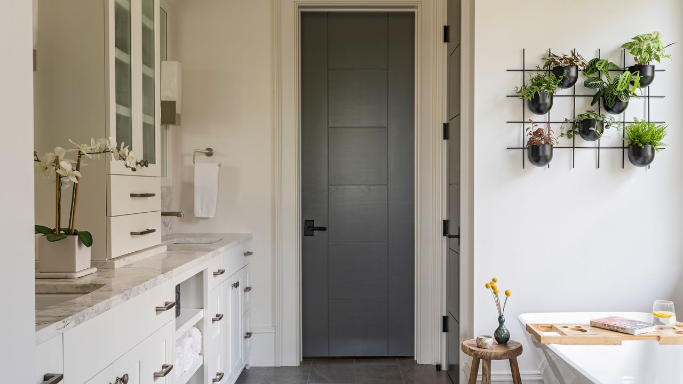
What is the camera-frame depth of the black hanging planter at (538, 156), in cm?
224.2
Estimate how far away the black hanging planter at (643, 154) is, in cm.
226.2
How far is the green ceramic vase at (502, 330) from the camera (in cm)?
217.4
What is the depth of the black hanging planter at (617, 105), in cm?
226.8
